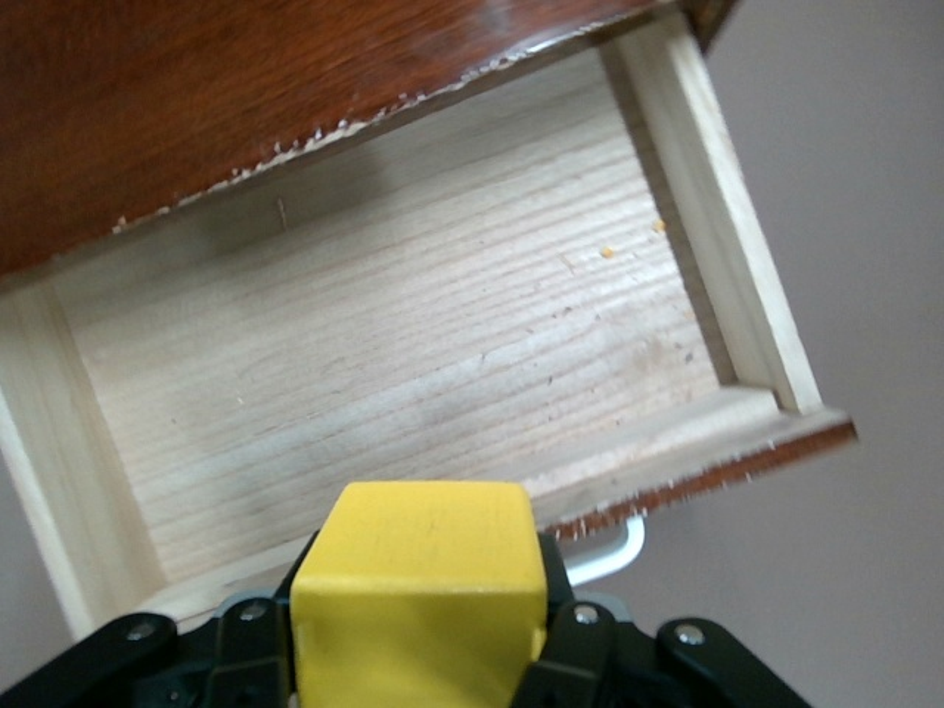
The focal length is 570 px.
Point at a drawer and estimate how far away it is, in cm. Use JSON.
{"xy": [519, 286], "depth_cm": 27.6}
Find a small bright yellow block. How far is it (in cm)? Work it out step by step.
Location: (418, 605)
Endpoints: (291, 595), (546, 595)
Size in pixels = 546 - 291 = 255 px
True size: about 4.9 cm
Depth = focal length * true size / size in pixels = 570 * 4.9 / 255 = 11.0 cm
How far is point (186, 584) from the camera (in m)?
0.280
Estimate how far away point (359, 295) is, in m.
0.280
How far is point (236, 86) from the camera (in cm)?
19.2
